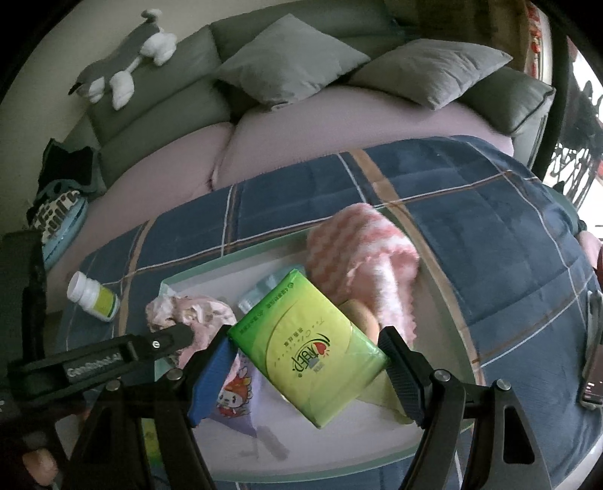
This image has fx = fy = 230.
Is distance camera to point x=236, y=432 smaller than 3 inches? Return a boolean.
false
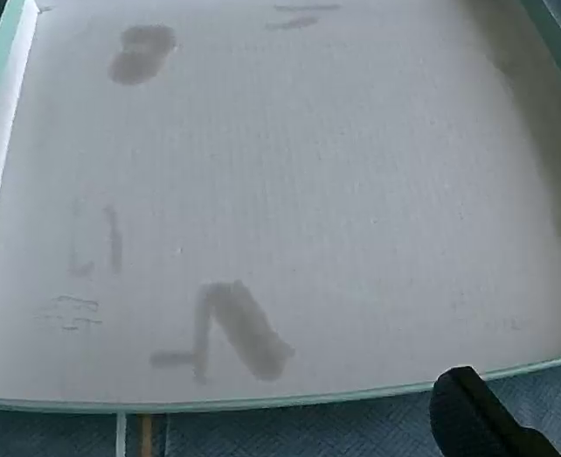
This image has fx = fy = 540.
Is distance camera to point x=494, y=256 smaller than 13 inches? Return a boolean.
true
